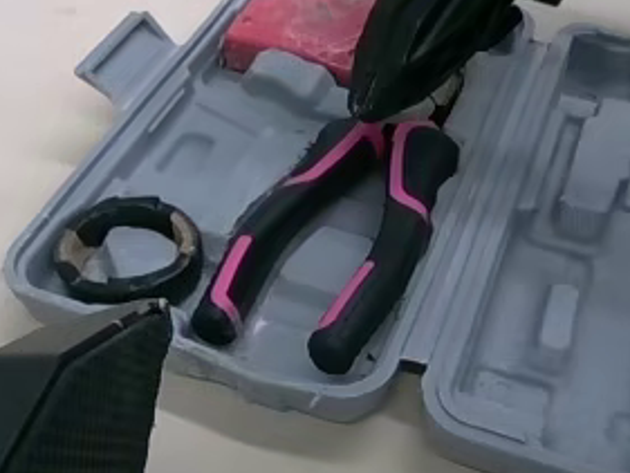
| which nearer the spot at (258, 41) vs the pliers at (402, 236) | The pliers at (402, 236). |
